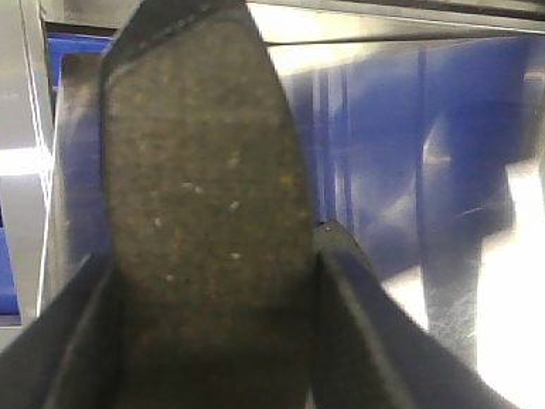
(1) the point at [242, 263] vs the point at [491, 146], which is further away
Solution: the point at [491, 146]
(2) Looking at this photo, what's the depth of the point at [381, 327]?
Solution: about 93 millimetres
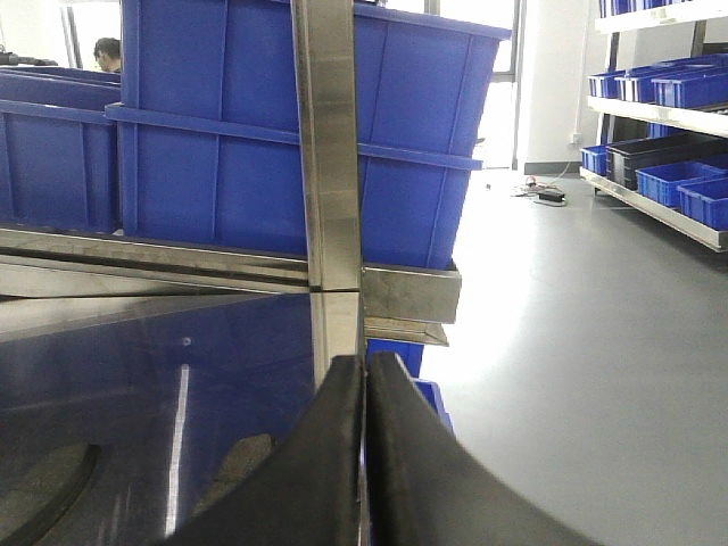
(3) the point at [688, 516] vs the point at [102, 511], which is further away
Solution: the point at [688, 516]
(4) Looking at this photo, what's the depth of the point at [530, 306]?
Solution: about 2821 millimetres
